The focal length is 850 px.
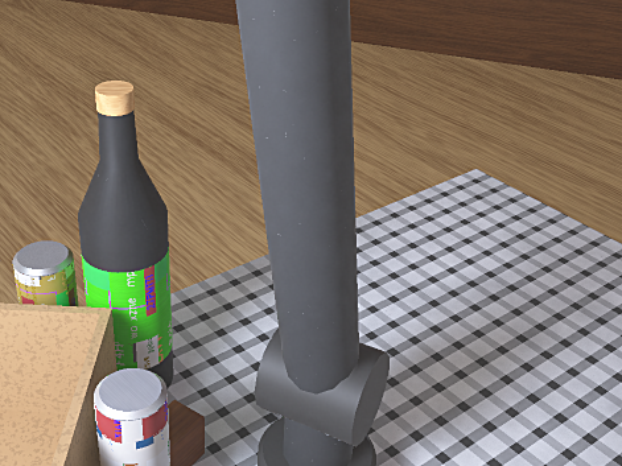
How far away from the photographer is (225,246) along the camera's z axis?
7.954 ft

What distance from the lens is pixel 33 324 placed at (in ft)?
2.338

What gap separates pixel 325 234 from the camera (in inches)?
20.19

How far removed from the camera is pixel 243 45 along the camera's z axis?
1.435 feet

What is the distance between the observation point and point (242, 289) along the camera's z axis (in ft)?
3.103

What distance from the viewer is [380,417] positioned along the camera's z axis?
0.796m

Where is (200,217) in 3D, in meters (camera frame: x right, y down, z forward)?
(-0.334, -0.048, 2.546)

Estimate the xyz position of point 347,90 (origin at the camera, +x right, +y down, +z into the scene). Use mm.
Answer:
(20, -76, 455)

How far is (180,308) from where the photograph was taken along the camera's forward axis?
91.2cm

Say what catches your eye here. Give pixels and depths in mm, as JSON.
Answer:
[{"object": "can", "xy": [134, 450], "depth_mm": 614}, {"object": "bottle", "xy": [127, 240], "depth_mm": 691}]

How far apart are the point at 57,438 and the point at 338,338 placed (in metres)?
0.305

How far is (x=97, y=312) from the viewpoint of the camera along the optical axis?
70.9cm

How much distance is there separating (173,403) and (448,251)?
431 millimetres
